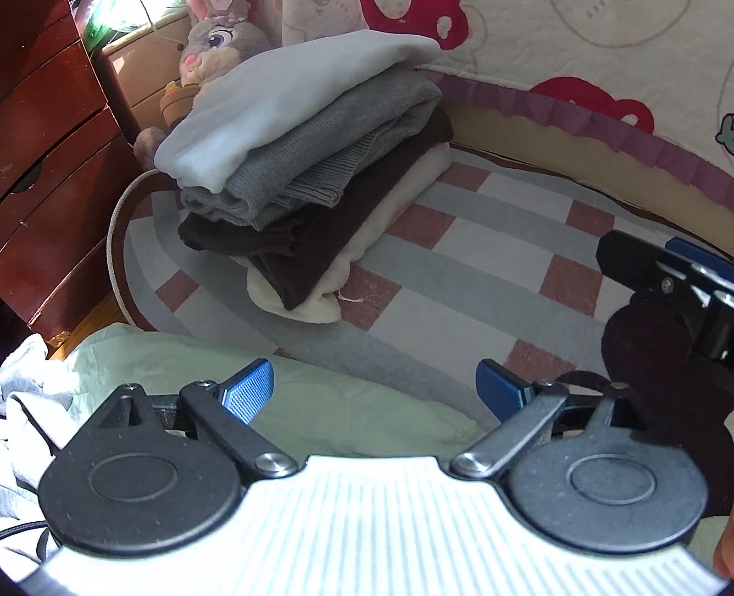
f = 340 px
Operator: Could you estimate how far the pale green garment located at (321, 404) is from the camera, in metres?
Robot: 0.28 m
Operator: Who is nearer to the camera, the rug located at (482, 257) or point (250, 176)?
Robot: Point (250, 176)
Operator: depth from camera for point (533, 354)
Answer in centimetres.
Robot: 30 cm
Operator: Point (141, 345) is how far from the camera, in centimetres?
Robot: 34 cm
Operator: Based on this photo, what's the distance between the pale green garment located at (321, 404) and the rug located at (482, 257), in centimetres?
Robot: 24 cm
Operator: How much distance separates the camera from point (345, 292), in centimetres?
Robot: 38 cm
